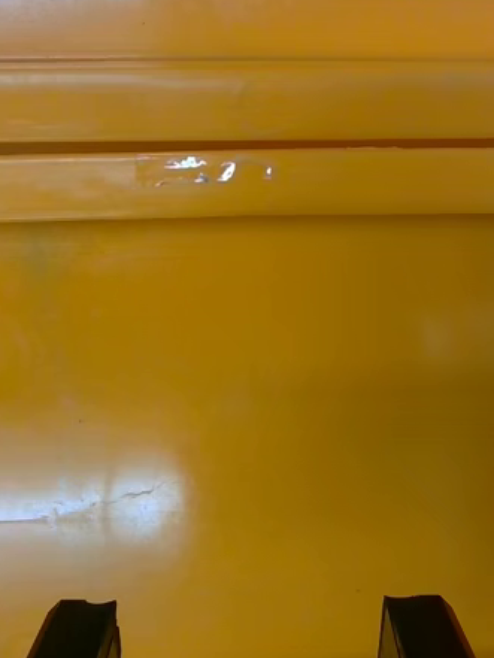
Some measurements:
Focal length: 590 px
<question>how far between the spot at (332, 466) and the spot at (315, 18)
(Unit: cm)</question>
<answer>The spot at (315, 18) lies at a distance from the spot at (332, 466) of about 16.4 centimeters.</answer>
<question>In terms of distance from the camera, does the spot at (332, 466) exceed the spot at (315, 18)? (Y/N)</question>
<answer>Y</answer>
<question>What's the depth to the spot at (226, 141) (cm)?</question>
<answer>Relative to the camera, the spot at (226, 141) sits at a depth of 13.2 centimeters.</answer>
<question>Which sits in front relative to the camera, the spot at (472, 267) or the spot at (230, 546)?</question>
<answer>Of the spot at (472, 267) and the spot at (230, 546), the shallower in depth is the spot at (472, 267).</answer>
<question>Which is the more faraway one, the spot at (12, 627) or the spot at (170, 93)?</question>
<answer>Comparing the spot at (12, 627) with the spot at (170, 93), the object at greater depth is the spot at (12, 627).</answer>
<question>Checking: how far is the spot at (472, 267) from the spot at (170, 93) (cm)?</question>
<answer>From the spot at (472, 267) to the spot at (170, 93) it is 13.1 centimeters.</answer>
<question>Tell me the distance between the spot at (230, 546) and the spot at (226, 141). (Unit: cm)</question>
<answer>The segment joining the spot at (230, 546) and the spot at (226, 141) has a length of 18.4 centimeters.</answer>
